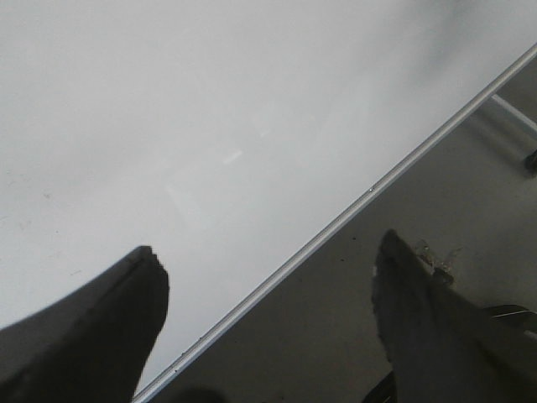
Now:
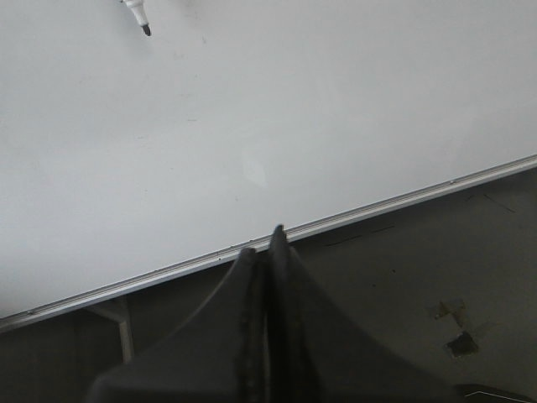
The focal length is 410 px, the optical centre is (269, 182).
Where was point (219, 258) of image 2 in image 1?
[175, 369]
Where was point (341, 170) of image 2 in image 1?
[261, 234]
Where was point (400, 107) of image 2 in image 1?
[292, 155]
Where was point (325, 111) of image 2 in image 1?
[218, 194]
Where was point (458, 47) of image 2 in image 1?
[323, 79]
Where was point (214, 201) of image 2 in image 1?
hidden
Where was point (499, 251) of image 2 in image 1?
[438, 181]
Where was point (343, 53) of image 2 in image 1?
[210, 136]
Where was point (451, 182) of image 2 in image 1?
[370, 191]
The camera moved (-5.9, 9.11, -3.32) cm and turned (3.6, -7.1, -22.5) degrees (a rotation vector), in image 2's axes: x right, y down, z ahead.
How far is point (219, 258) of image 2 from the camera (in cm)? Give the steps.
Same point in image 1: (175, 369)
Lens distortion: small
Without the rotation = (175, 369) rotated by (-3.6, 7.1, 22.5) degrees = (156, 353)
Shift in y = 353 - 258 = 95 px
Pixels from centre = 353 - 182 = 171 px
Depth = (focal length * move down - pixels from centre * move ahead) / shift = (410 * 9.11 - 171 * (-3.32)) / 95 = (3735.1 - (-567.72)) / 95 = 4302.82 / 95 = 45.3 cm
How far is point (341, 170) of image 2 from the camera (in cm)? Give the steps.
Same point in image 1: (261, 234)
Lens distortion: small
Without the rotation = (261, 234) rotated by (-3.6, 7.1, 22.5) degrees = (286, 263)
Shift in y = 263 - 170 = 93 px
Pixels from centre = 263 - 182 = 81 px
Depth = (focal length * move down - pixels from centre * move ahead) / shift = (410 * 9.11 - 81 * (-3.32)) / 93 = (3735.1 - (-268.92)) / 93 = 4004.02 / 93 = 43.1 cm
